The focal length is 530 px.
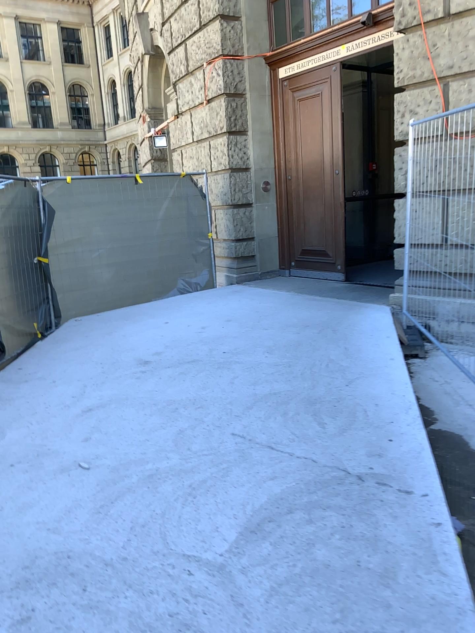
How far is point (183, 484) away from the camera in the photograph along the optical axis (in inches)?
107

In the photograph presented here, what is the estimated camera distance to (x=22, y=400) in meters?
4.03

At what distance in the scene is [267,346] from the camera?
4.78m

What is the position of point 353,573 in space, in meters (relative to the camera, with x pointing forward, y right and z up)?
(2.04, 0.44, -1.00)

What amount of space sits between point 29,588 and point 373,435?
1.91m

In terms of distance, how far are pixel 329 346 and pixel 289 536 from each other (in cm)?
251

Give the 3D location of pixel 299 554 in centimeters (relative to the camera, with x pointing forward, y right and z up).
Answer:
(217, 25, -98)

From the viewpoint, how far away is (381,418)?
326 centimetres

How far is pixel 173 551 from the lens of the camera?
2234 mm

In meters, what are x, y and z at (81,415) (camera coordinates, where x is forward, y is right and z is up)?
(3.65, -1.08, -0.69)

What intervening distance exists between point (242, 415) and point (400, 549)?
57.9 inches

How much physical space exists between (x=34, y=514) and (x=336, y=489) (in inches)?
57.9

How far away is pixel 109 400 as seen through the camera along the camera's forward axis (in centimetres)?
386

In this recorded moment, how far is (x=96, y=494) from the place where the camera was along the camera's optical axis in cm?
269

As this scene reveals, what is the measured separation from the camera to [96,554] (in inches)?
88.6

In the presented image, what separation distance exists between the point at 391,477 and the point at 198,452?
106 cm

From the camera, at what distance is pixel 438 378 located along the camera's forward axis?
14.1 ft

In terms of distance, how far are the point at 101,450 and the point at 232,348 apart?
190 centimetres
